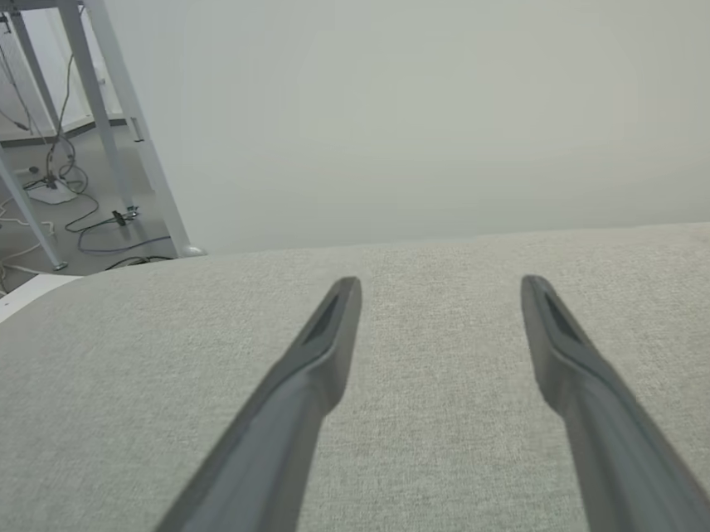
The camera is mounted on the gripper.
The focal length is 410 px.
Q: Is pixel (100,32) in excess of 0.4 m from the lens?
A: Yes
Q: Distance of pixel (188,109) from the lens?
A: Around 0.615 m
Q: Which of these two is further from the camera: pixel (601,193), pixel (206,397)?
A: Pixel (601,193)
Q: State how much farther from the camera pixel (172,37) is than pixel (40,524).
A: Around 0.345 m
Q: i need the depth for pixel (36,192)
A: Around 1.868 m
